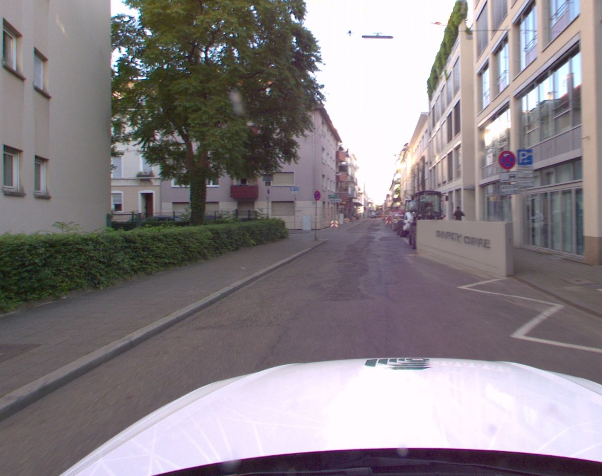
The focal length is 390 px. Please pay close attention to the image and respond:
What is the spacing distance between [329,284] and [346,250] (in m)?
7.87

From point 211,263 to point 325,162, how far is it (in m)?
30.7

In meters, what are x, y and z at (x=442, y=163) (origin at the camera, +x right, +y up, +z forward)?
(13.21, 6.80, 34.51)

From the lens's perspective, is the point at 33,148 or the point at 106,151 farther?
the point at 106,151

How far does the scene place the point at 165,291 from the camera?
344 inches

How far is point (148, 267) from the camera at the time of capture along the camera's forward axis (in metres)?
11.1

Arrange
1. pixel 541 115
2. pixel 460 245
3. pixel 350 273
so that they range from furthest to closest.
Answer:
pixel 541 115, pixel 460 245, pixel 350 273

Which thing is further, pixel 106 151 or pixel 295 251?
pixel 106 151

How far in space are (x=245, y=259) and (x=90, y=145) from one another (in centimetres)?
783

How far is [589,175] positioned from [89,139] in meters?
17.3

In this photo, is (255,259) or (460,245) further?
(255,259)

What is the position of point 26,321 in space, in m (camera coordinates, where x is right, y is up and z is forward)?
(-3.68, -1.11, 6.67)

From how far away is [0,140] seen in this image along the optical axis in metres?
10.1

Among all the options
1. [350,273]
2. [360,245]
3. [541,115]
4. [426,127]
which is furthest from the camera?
[426,127]

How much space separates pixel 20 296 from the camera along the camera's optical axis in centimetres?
775

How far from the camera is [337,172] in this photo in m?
51.5

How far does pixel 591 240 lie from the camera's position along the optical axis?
371 inches

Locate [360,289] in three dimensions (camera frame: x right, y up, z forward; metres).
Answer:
(1.21, -0.99, 7.77)

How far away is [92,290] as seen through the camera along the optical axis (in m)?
9.04

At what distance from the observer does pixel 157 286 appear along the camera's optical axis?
9272mm

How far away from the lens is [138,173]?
134ft

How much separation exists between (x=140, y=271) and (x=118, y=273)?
36.7 inches

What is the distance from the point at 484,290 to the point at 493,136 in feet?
49.7
